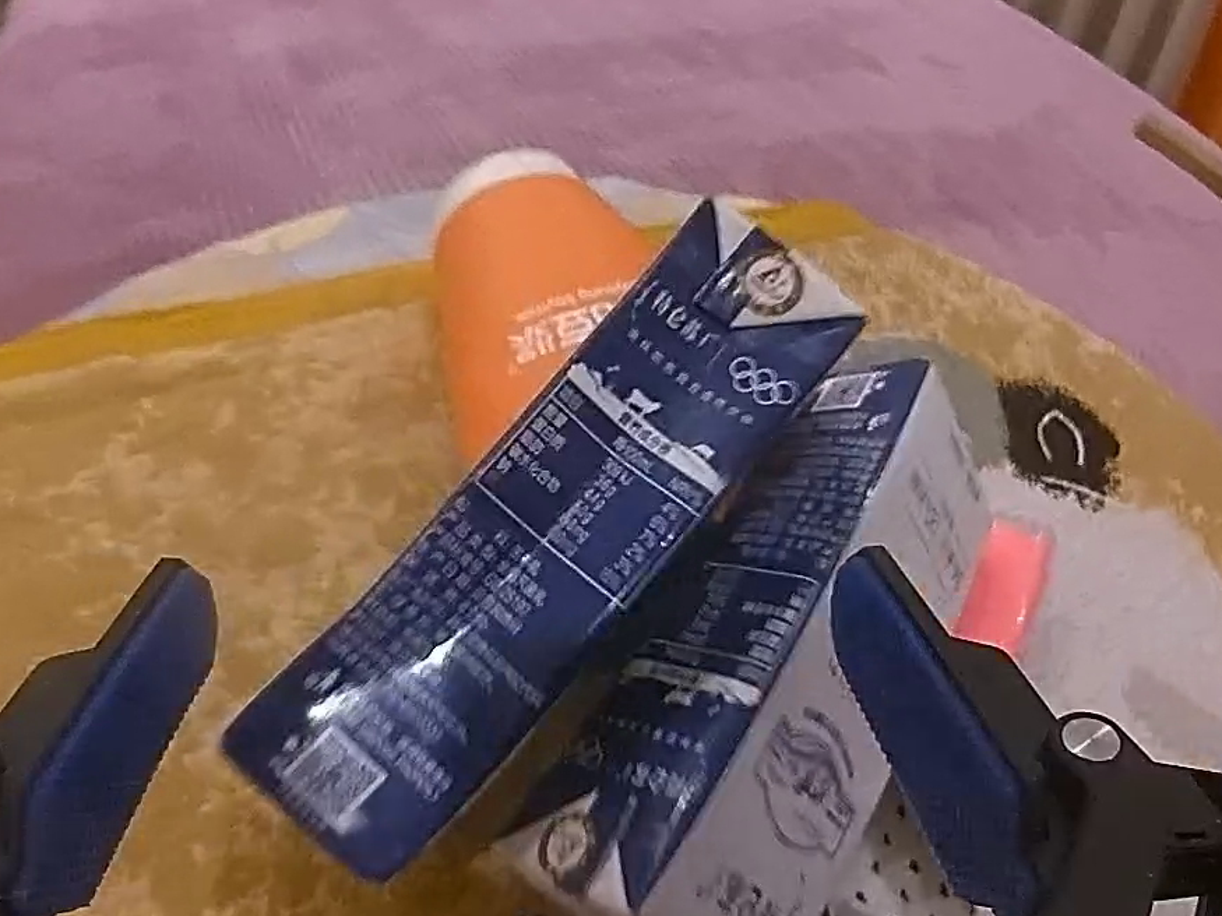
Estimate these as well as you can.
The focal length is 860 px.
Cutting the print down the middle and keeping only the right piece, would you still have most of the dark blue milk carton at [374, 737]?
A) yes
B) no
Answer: B
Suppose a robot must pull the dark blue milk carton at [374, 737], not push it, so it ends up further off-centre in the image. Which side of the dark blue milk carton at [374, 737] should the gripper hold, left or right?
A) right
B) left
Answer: B
